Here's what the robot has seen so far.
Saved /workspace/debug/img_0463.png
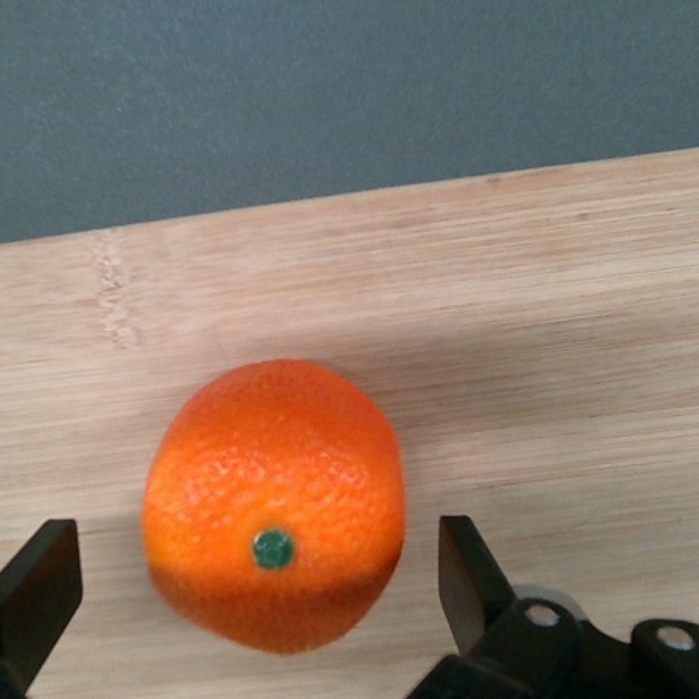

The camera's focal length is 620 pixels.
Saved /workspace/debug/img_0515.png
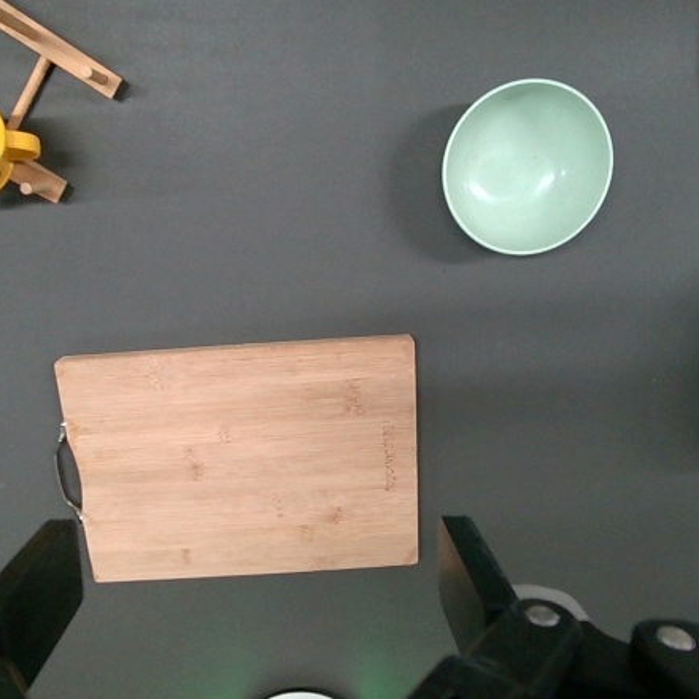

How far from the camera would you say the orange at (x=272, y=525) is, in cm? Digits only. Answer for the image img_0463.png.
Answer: 13.0
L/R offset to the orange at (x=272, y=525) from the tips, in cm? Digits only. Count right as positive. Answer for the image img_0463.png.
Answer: 0.5
